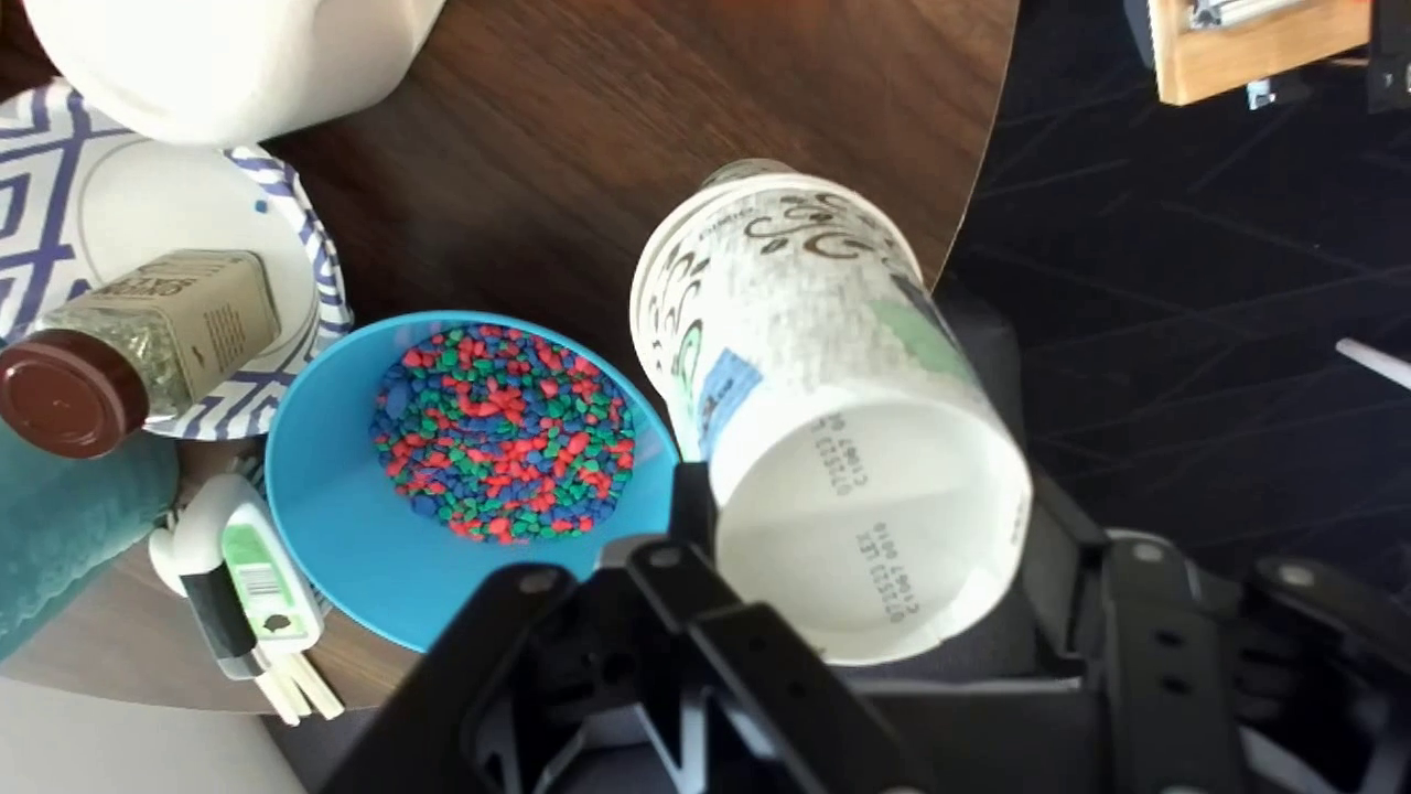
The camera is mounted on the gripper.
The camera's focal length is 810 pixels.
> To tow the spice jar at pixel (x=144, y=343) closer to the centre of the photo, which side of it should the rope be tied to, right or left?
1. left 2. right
2
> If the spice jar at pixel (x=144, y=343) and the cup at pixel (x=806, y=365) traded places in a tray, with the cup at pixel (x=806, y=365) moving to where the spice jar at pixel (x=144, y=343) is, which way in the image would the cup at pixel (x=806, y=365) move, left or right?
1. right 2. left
2
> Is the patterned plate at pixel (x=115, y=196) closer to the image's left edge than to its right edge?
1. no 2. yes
2
